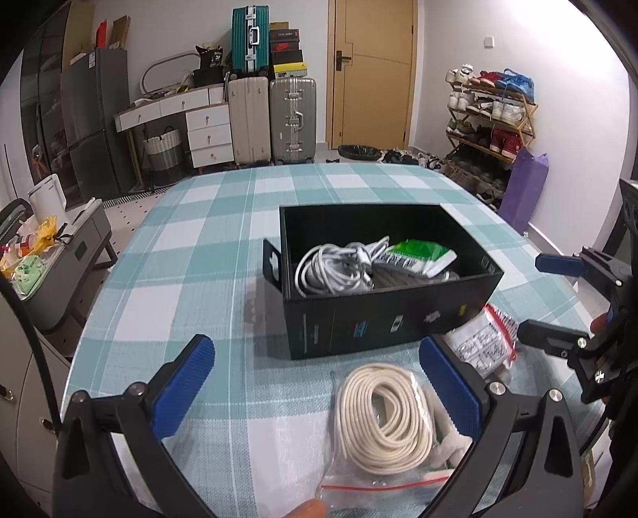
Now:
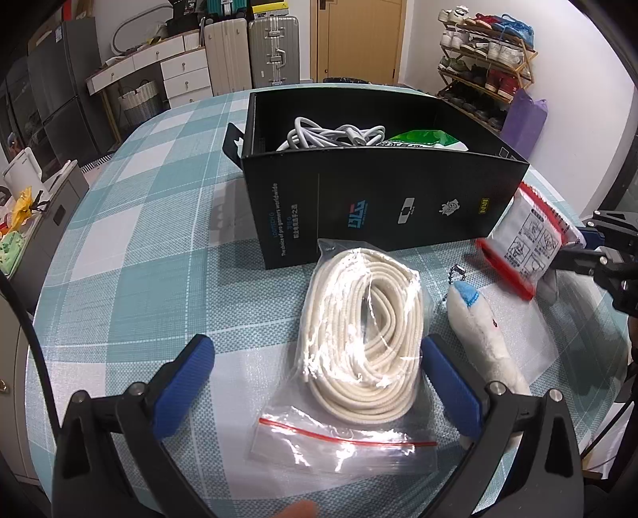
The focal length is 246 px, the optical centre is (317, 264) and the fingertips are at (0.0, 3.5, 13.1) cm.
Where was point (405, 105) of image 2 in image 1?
[407, 215]
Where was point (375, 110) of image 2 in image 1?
[381, 220]
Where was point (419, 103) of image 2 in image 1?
[419, 212]
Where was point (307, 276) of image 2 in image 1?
[322, 368]
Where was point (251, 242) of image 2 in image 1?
[279, 336]
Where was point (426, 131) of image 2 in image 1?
[422, 243]
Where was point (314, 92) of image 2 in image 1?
[331, 208]
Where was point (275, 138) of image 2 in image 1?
[299, 247]
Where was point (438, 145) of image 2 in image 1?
[429, 262]
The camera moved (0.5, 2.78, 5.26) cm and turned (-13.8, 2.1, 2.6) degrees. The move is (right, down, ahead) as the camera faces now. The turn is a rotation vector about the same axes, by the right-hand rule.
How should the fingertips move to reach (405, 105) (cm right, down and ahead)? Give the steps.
Match in image 1: (407, 215)
Lens distortion: too large to triangulate
Depth: about 17.5 cm
Right of the camera: about 7.8 cm
Down from the camera: about -14.2 cm
Offset = (right, down, depth) - fingertips = (7.8, -14.2, 17.5) - (0.0, 3.5, 13.1) = (7.8, -17.7, 4.4) cm
Between the fingers? no
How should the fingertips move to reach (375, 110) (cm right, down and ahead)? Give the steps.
Match in image 1: (381, 220)
Lens distortion: too large to triangulate
Depth: about 17.7 cm
Right of the camera: about 5.0 cm
Down from the camera: about -13.3 cm
Offset = (right, down, depth) - fingertips = (5.0, -13.3, 17.7) - (0.0, 3.5, 13.1) = (5.0, -16.8, 4.6) cm
Between the fingers? no
